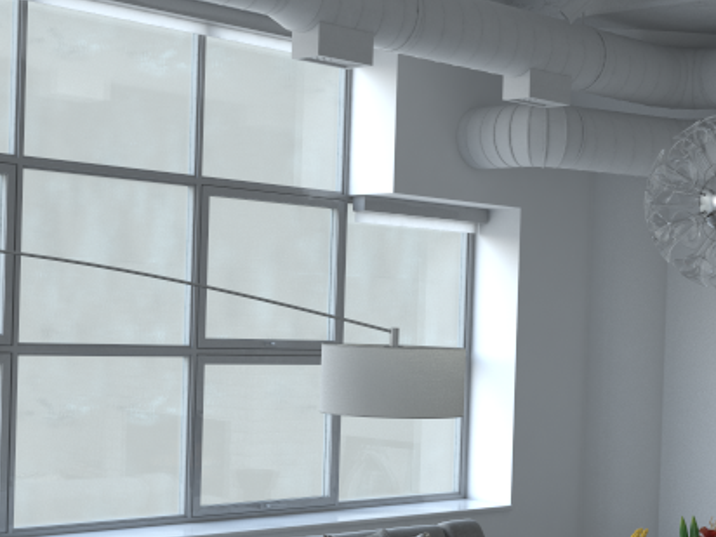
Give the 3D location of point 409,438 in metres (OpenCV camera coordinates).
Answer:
(1.02, 3.39, 30.58)

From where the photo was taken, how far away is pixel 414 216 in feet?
25.9

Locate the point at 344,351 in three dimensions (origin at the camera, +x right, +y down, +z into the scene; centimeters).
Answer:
(-4, 24, 444)

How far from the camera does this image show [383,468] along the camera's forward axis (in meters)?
29.8

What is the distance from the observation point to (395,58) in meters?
7.50

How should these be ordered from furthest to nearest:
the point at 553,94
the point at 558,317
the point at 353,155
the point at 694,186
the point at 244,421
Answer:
the point at 244,421
the point at 558,317
the point at 353,155
the point at 553,94
the point at 694,186

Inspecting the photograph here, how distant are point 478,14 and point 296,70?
21.5 m

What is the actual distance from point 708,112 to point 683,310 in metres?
1.08

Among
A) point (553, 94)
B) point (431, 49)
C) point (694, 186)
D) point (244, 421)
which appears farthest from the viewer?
point (244, 421)

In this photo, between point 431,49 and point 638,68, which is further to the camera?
point 638,68

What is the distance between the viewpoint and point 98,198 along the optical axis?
24.5 meters

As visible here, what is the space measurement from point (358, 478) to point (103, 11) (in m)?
23.0

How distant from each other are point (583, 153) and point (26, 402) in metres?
17.0

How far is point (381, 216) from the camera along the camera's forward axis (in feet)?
25.7

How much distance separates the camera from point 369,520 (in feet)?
24.1

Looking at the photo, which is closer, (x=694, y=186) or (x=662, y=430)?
(x=694, y=186)

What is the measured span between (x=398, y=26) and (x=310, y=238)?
22.1 metres

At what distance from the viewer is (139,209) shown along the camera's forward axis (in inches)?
993

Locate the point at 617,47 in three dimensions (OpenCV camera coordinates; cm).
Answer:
(126, -107, 746)

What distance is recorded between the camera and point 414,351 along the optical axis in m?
4.39

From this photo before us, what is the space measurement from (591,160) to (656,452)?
5.98ft

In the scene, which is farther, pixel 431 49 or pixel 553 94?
pixel 553 94

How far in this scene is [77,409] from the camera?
24204 millimetres
